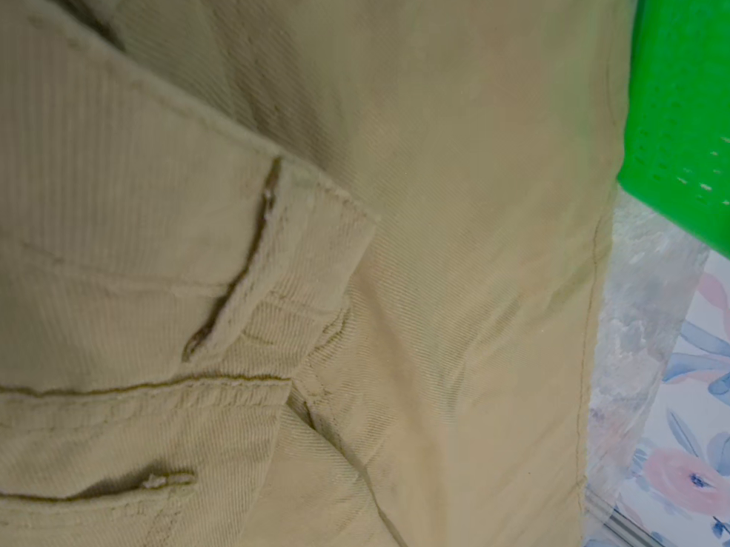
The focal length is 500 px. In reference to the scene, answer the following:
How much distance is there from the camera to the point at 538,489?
493 millimetres

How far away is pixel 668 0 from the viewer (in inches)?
9.50

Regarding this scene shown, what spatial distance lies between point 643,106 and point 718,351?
44.7 centimetres

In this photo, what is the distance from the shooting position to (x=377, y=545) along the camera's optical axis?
0.301 meters

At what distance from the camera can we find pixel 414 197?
200 mm

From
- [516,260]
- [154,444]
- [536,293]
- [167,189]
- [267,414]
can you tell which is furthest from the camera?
[536,293]

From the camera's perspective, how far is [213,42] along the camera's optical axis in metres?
0.127

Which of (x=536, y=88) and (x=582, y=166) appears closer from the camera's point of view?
(x=536, y=88)

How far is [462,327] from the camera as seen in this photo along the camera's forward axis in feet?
0.855

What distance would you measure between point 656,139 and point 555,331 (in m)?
0.122

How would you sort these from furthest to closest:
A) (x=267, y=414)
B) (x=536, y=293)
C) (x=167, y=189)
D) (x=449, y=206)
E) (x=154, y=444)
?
(x=536, y=293), (x=449, y=206), (x=267, y=414), (x=154, y=444), (x=167, y=189)

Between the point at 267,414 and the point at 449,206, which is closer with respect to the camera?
the point at 267,414

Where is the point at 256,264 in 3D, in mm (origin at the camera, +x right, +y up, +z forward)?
(-30, 1, 132)

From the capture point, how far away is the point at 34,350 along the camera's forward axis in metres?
0.101

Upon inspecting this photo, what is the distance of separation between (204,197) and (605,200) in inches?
10.19

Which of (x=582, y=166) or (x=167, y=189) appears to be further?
(x=582, y=166)

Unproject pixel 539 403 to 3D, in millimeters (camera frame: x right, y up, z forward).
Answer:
(129, -94, 380)

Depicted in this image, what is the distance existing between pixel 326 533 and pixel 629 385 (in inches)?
16.33

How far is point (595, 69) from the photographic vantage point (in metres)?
0.246

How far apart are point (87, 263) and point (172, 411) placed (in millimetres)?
49

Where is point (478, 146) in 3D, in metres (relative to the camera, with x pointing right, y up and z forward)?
(0.044, 0.046, 0.214)

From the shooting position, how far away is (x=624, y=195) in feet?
1.054

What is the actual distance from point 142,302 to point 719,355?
66.8 centimetres
